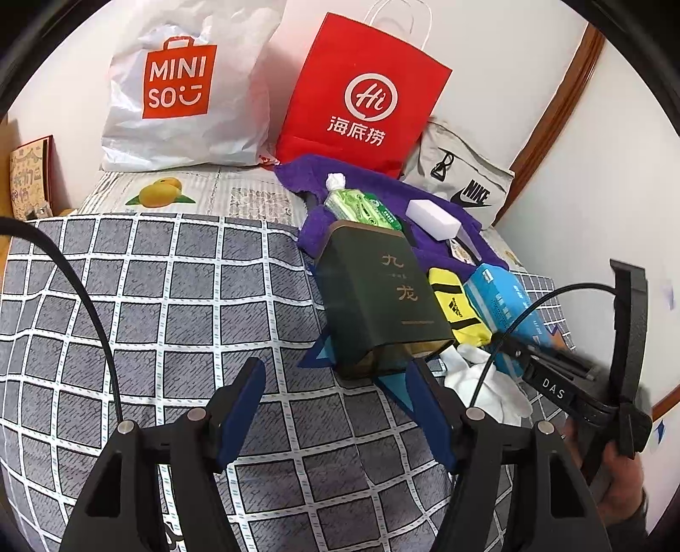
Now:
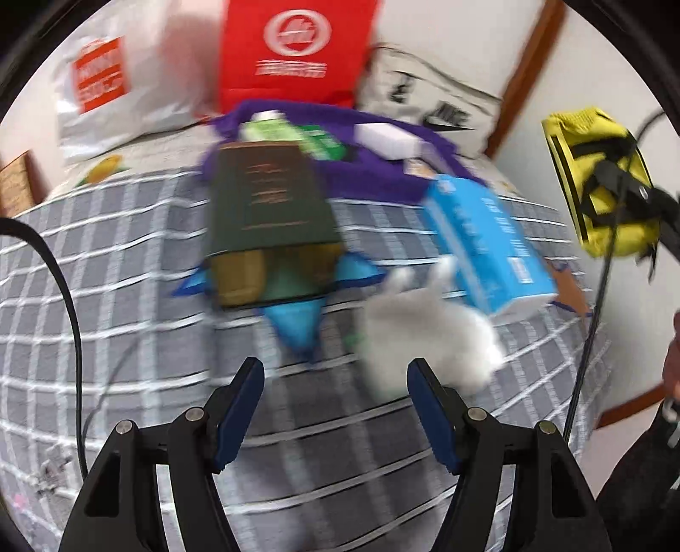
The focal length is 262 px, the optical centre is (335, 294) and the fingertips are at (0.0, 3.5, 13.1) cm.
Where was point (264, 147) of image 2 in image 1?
[377, 233]
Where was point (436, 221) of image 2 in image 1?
[479, 305]
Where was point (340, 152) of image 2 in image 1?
[399, 227]
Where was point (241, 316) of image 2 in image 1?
[357, 385]
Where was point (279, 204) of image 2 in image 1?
[412, 302]
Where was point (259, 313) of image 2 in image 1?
[370, 382]
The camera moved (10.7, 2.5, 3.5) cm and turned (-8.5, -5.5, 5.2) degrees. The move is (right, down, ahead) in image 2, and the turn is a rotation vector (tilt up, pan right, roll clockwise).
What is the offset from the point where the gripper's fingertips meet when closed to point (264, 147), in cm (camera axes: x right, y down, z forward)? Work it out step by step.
In image 1: (377, 233)
Lens distortion: too large to triangulate
Estimated depth ≈ 17.4 cm
Right of the camera ≈ -5.5 cm
Down from the camera ≈ -11.4 cm
Offset = (right, down, depth) - fingertips = (-5.5, -11.4, 17.4) - (0.0, 3.5, 13.1) = (-5.5, -14.9, 4.3) cm
Would the fingertips close on that exact spot? no
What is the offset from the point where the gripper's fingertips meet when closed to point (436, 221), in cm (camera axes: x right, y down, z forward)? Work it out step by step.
In image 1: (479, 305)
Lens distortion: too large to triangulate
Estimated depth ≈ 25.5 cm
Right of the camera ≈ 10.7 cm
Down from the camera ≈ -7.9 cm
Offset = (right, down, depth) - fingertips = (10.7, -7.9, 25.5) - (0.0, 3.5, 13.1) = (10.7, -11.4, 12.4) cm
Would the fingertips close on that exact spot? no
